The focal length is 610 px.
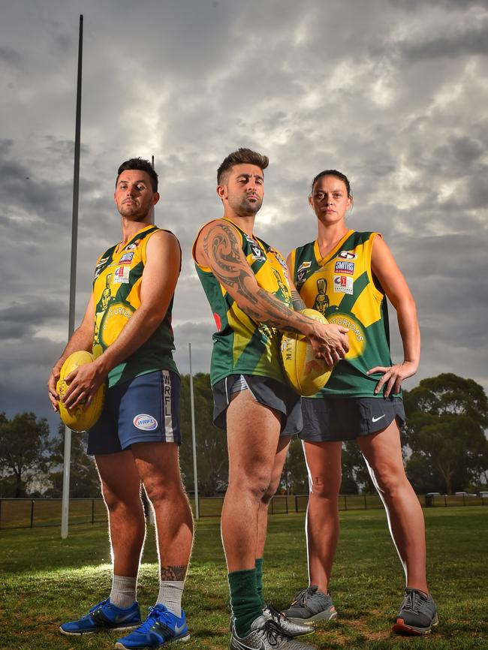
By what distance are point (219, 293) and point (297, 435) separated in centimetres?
128

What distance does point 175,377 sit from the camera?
148 inches

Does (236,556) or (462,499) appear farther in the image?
(462,499)

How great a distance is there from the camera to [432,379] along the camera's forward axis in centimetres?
3581

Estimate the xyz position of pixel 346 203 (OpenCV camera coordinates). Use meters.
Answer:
(0.76, -0.90, 4.56)

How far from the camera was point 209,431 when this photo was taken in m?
33.9

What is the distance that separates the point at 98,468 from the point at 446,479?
37431 mm

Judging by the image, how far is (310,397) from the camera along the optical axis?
13.6ft

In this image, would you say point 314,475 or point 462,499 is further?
point 462,499

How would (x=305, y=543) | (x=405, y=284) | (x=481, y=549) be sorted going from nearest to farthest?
1. (x=405, y=284)
2. (x=481, y=549)
3. (x=305, y=543)

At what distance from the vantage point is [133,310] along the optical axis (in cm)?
383

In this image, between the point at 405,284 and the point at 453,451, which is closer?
the point at 405,284

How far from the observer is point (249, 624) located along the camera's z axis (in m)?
2.97

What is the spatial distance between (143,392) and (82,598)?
2.60 meters

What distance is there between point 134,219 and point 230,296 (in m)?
1.15

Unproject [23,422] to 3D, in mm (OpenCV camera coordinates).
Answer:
(-11899, 5250, 33094)

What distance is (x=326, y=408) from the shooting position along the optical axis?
4.08 m

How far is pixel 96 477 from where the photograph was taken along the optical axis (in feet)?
97.8

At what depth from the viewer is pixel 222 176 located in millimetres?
3701

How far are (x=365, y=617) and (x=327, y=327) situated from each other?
2.20m

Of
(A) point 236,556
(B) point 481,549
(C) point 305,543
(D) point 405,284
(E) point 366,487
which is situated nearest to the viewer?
(A) point 236,556

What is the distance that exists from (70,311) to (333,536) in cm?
1043

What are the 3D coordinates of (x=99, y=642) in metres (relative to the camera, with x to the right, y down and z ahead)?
(-0.82, 1.81, 3.49)
